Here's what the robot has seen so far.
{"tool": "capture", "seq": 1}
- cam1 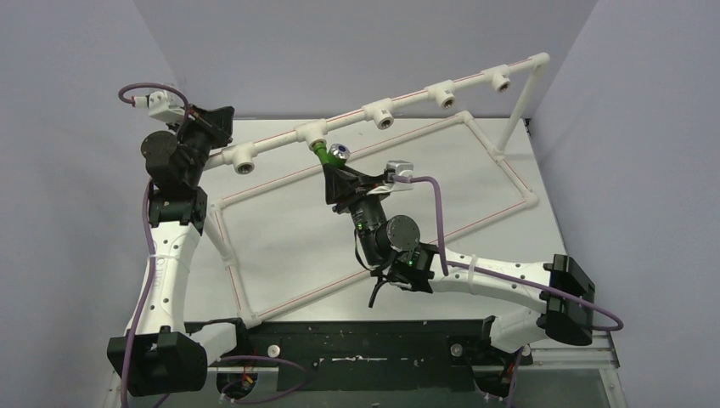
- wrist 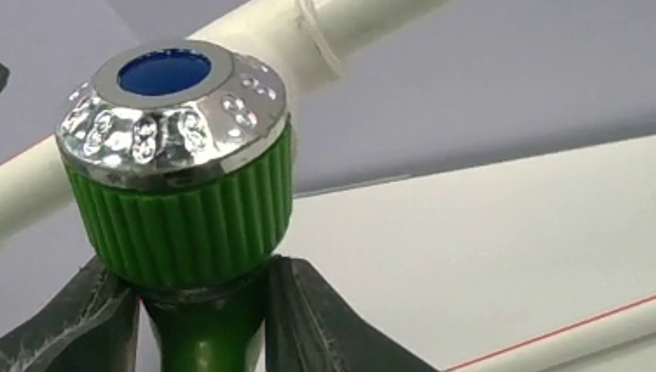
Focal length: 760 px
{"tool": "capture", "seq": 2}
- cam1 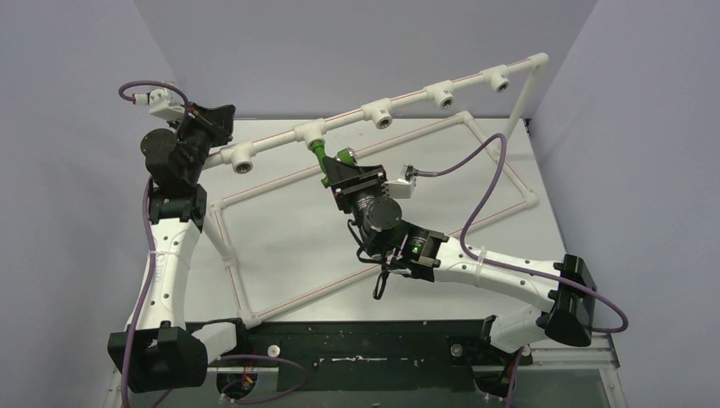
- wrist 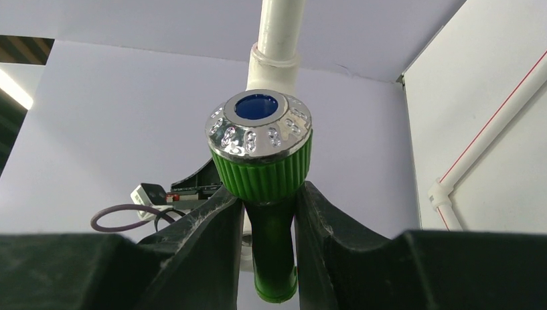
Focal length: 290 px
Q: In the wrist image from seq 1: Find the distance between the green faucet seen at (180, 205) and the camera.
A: 11 centimetres
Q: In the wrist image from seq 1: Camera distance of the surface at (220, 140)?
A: 11 centimetres
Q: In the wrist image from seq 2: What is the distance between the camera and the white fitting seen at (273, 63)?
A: 18 centimetres
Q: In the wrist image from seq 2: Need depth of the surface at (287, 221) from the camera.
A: 12 centimetres
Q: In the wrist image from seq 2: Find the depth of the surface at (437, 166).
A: 59 centimetres
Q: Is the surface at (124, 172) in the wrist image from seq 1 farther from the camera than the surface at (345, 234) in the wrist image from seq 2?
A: yes
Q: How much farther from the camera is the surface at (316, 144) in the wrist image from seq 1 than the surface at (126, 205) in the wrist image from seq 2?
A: 48 centimetres
